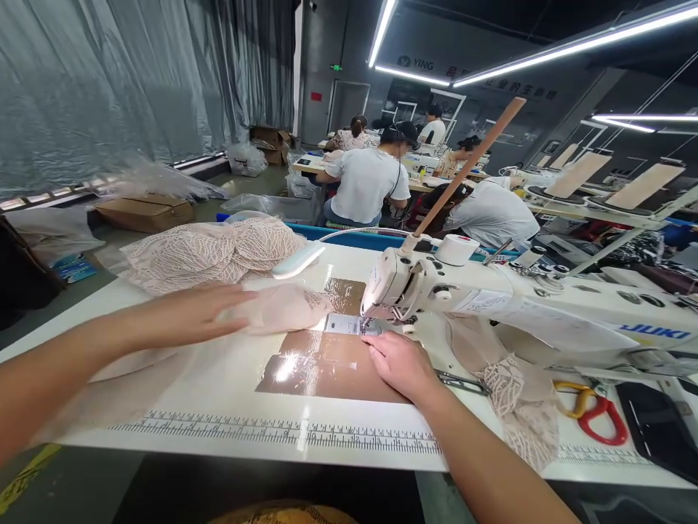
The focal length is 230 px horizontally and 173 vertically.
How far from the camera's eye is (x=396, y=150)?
111.1 centimetres

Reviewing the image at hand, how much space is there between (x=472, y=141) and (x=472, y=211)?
106.1 centimetres

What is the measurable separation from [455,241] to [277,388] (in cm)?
33.6

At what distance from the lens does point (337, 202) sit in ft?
3.991

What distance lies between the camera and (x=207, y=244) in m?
0.408

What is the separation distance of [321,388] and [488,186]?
159.2cm

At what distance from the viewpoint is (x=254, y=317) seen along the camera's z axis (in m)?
0.380

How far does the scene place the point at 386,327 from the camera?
0.411 metres

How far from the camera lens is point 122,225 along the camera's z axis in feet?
5.058

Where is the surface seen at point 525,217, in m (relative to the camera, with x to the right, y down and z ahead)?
(1.082, -0.358, 1.365)

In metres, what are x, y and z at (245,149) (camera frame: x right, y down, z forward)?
(-1.215, -1.743, 2.672)

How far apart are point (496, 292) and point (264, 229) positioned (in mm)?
422

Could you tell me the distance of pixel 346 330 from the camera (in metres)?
0.397

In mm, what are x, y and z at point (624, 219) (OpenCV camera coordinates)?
(592, -122, 475)

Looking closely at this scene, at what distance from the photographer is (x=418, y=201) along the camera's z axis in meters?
1.783

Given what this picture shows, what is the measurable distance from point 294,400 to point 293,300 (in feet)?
0.656

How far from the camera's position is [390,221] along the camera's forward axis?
2.140 metres

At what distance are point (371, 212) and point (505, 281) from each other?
1.000 metres

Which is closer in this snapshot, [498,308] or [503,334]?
[498,308]
